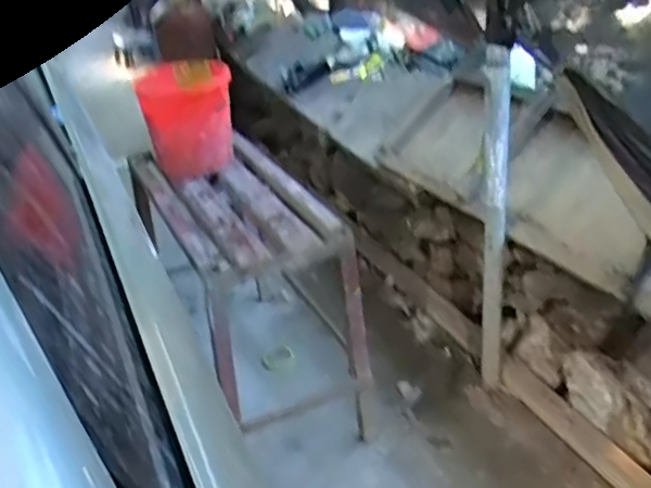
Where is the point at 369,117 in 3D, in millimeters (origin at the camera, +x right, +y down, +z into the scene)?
(150, -430, 2327)

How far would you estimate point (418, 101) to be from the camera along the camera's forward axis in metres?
2.164

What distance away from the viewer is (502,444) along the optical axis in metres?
1.801

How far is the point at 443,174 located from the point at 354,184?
51.2 cm

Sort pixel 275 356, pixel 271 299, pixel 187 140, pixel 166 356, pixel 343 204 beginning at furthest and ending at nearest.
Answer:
1. pixel 343 204
2. pixel 271 299
3. pixel 275 356
4. pixel 187 140
5. pixel 166 356

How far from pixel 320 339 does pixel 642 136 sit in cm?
123.7

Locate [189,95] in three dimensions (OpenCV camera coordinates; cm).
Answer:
(-33.4, -36.4, 167.9)

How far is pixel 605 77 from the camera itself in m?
2.077

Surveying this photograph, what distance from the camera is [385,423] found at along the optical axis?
1.814 meters

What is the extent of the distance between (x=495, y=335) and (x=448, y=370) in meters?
0.224

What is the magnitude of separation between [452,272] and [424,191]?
304 millimetres

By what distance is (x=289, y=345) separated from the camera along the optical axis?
86.55 inches

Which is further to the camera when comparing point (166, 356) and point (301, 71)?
point (301, 71)

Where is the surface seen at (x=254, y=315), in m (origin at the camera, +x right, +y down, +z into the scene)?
(-0.247, 0.247, 2.373)

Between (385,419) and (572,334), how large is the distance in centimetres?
53.0

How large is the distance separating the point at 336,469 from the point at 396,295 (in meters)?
0.682

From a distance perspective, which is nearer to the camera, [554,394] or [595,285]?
[595,285]

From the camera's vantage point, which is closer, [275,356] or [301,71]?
[275,356]

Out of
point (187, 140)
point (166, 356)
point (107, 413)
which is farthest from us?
point (187, 140)

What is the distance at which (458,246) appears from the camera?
2.053 meters

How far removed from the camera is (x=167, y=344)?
0.751m

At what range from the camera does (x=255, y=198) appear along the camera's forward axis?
165.6 cm

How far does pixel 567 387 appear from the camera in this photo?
1731 millimetres
